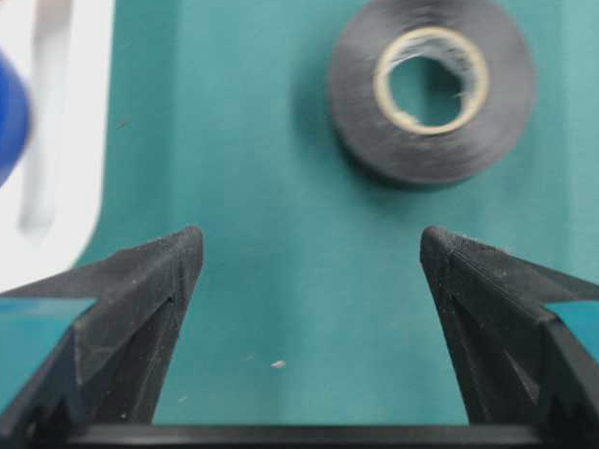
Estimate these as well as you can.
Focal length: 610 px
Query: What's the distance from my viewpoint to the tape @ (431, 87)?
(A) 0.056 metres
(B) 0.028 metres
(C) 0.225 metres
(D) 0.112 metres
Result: (C) 0.225 metres
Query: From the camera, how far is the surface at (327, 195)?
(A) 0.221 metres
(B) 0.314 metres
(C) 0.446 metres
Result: (A) 0.221 metres
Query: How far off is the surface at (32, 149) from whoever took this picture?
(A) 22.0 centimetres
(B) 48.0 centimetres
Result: (A) 22.0 centimetres
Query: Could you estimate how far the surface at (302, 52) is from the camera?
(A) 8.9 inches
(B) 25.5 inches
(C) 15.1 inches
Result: (A) 8.9 inches
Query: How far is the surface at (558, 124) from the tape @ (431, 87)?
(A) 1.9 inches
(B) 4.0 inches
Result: (A) 1.9 inches
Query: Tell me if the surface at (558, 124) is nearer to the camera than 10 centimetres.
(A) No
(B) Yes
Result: (A) No
